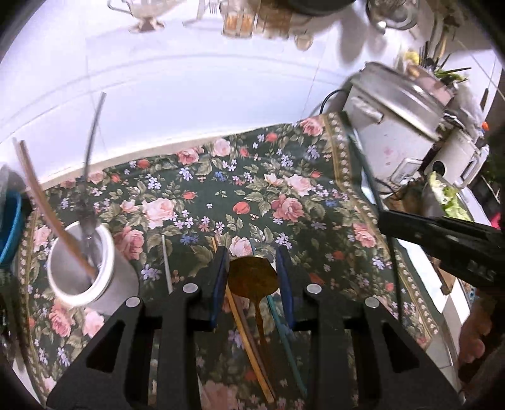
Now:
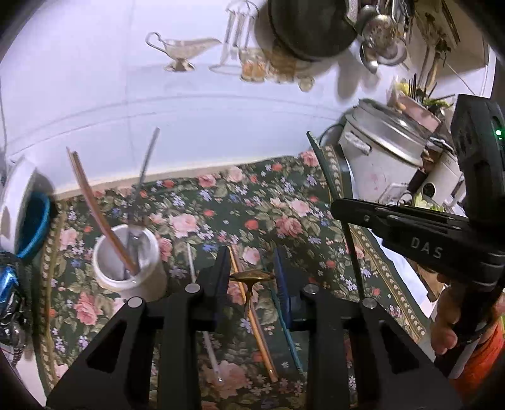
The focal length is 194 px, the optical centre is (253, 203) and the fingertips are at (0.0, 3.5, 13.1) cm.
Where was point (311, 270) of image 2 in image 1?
[315, 264]
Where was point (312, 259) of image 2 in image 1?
[317, 250]
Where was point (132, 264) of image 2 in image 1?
[90, 268]
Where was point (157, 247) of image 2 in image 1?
[111, 246]
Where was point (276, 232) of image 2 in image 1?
[272, 216]
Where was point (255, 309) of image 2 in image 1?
[246, 318]
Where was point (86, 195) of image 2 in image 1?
[35, 192]
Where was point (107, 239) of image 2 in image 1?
[60, 241]
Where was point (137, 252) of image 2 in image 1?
[93, 254]
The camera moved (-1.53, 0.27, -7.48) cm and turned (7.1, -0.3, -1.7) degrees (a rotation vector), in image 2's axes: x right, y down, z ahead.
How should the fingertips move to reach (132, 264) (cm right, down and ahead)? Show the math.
Same point in image 1: (90, 268)
Lens distortion: too large to triangulate
Depth by eye ≈ 21.4 cm
Right of the camera ≈ -16.2 cm
Down from the camera ≈ 8.3 cm
Offset = (right, down, depth) − fingertips = (-16.2, 8.3, 21.4) − (0.0, 3.5, 13.1) = (-16.2, 4.8, 8.3) cm
Between the fingers? no
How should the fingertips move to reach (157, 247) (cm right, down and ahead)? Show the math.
Same point in image 1: (111, 246)
Lens distortion: too large to triangulate
Depth by eye ≈ 21.0 cm
Right of the camera ≈ -11.6 cm
Down from the camera ≈ 5.3 cm
Offset = (right, down, depth) − fingertips = (-11.6, 5.3, 21.0) − (0.0, 3.5, 13.1) = (-11.6, 1.8, 7.9) cm
Between the fingers? no
